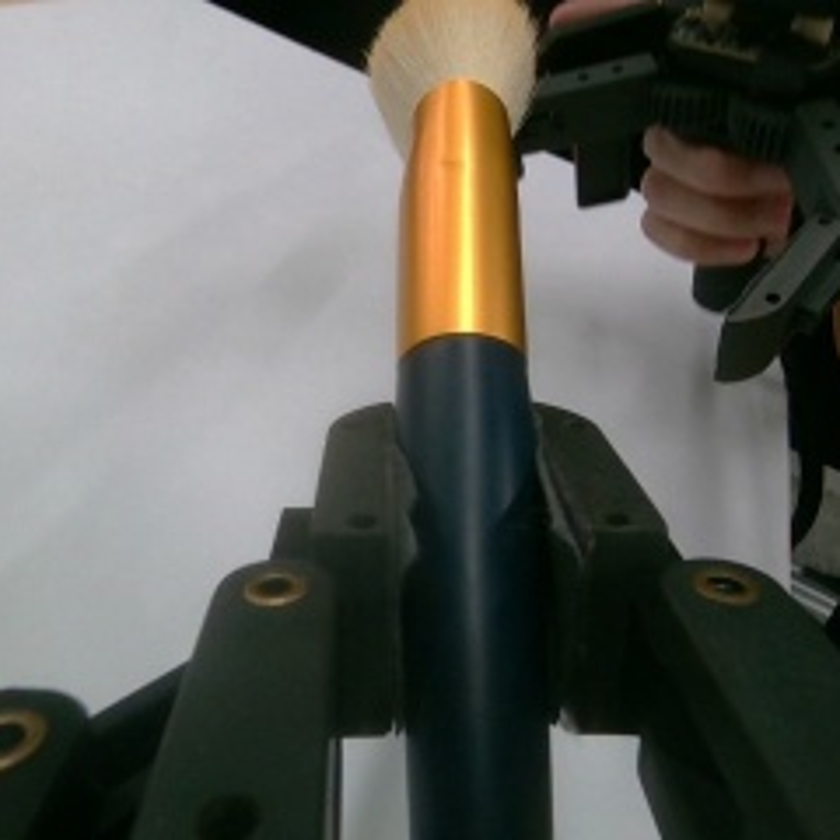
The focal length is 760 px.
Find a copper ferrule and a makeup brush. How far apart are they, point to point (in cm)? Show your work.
Copper ferrule: pixel (460, 194), depth ≈ 9.4 cm
Makeup brush: pixel (453, 43), depth ≈ 10.5 cm
Gap across the image ≈ 2.4 cm
Depth gap = 10.5 - 9.4 = 1.1 cm
Total distance = sqrt(gap across the image^2 + depth gap^2) = sqrt(2.4^2 + 1.1^2) = 2.6 cm
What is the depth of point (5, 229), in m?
0.287
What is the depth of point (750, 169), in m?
0.232
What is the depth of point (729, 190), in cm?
23.8
